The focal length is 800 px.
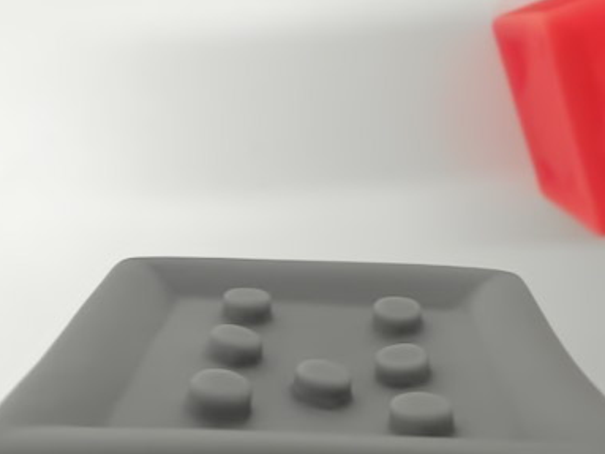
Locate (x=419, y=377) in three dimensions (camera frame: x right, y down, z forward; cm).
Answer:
(1.2, 1.6, 8.3)

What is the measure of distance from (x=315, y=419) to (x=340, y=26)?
18.0cm

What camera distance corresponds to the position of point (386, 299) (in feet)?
0.322

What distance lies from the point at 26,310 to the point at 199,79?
0.306ft

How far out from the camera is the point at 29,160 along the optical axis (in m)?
0.248

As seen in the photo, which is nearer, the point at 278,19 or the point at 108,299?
the point at 108,299

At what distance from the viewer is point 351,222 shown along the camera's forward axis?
0.821 feet

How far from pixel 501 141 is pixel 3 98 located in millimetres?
150

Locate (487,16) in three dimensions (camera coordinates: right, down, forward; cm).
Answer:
(5.3, -6.1, 23.6)

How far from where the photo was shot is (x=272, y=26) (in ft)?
0.781

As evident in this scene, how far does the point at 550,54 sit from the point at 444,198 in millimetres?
68

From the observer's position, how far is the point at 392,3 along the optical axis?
0.236 m

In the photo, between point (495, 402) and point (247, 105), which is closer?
point (495, 402)

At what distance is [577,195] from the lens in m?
0.206

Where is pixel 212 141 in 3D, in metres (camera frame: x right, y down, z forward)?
(-0.027, -0.026, 0.246)

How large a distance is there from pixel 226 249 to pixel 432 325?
16.1 cm

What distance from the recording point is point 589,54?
0.617ft

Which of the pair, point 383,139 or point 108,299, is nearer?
point 108,299

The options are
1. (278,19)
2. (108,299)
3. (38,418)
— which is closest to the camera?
(38,418)

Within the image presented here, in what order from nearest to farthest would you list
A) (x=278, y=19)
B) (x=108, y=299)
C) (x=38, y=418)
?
1. (x=38, y=418)
2. (x=108, y=299)
3. (x=278, y=19)

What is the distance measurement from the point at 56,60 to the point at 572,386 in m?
0.200

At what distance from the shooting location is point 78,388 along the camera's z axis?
7.7 cm

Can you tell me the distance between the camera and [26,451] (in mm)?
68
